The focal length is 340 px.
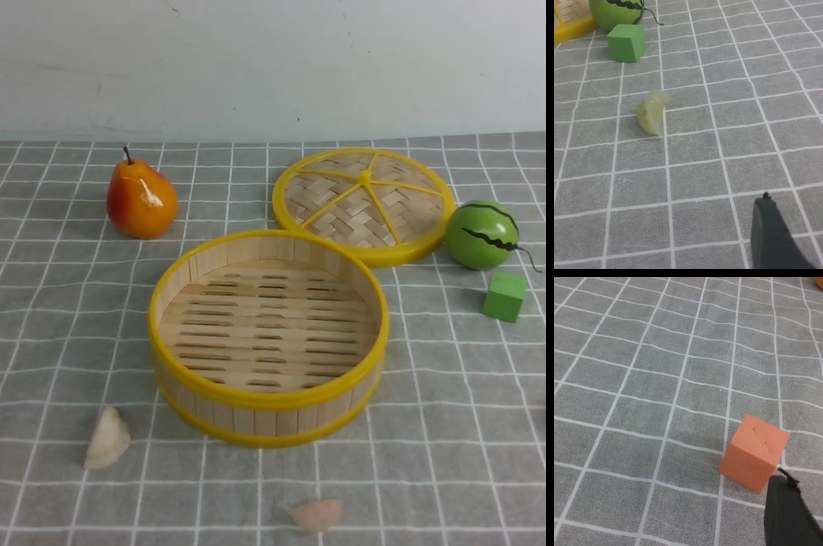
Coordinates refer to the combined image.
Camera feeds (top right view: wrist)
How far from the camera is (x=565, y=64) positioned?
1.455 feet

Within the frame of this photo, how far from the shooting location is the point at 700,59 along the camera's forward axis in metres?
0.42

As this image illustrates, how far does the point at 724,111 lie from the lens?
34.6 cm

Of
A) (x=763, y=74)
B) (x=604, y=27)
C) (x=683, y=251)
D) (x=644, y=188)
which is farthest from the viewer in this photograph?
(x=604, y=27)

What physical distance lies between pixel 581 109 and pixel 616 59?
0.10 metres

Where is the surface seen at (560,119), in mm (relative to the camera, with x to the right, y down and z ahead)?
(-138, -16, 360)

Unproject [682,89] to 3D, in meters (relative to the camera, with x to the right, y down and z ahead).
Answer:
(-0.007, -0.050, 0.380)

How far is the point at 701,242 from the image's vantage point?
24.2 cm

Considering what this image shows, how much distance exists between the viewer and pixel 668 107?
0.36m

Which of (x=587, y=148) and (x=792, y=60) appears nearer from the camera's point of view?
(x=587, y=148)

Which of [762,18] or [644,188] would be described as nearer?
[644,188]

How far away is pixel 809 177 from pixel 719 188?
0.07 meters

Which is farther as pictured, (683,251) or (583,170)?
(583,170)

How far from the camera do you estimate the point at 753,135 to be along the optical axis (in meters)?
0.32

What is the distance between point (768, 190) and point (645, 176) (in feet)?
0.34

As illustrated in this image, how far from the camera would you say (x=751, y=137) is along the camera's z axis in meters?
0.32

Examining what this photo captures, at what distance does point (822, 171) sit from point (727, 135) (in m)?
0.09

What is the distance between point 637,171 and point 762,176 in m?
0.11

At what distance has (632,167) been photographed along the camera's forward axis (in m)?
0.30

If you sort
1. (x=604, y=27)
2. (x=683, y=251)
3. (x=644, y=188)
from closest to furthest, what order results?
(x=683, y=251) < (x=644, y=188) < (x=604, y=27)

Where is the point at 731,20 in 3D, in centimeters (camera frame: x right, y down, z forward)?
(6.0, -16.3, 49.0)

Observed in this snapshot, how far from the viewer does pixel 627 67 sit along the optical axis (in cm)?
42.5

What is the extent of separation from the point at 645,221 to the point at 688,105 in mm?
143
